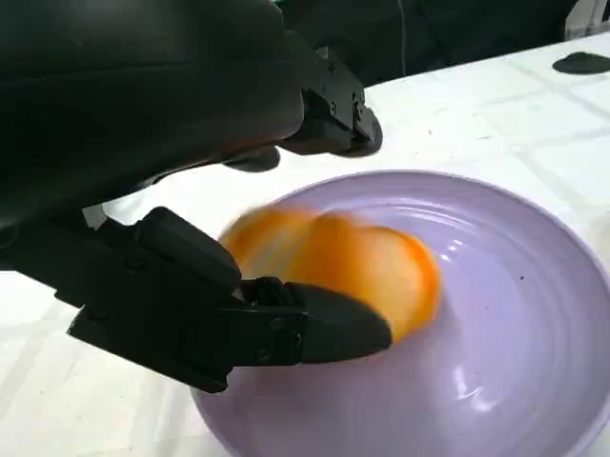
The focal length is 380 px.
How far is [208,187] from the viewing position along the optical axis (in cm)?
35.8

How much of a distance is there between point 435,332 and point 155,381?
14.8 centimetres

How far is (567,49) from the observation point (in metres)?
0.43

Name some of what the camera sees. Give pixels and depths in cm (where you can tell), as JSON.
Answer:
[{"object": "roll", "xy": [334, 262]}, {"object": "plate", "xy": [515, 362], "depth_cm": 16.5}]

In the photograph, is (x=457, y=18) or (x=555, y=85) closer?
(x=555, y=85)

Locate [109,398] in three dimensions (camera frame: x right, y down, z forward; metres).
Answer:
(-0.107, 0.090, 0.198)

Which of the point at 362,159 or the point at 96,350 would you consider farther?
the point at 362,159

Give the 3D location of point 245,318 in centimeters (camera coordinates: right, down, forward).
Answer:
(-1.6, 2.2, 9.5)

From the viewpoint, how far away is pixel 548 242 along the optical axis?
0.634 feet

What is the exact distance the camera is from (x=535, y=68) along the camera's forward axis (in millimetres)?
415

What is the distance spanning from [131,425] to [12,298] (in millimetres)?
172

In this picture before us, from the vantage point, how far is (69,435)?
18.5 centimetres

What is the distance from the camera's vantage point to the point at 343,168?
334 millimetres

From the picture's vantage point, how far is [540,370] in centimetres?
15.8

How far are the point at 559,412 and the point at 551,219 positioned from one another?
0.10 meters

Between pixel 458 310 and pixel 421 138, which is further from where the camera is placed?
pixel 421 138

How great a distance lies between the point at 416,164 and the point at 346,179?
9.0 cm

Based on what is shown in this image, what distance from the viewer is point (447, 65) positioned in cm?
62.9
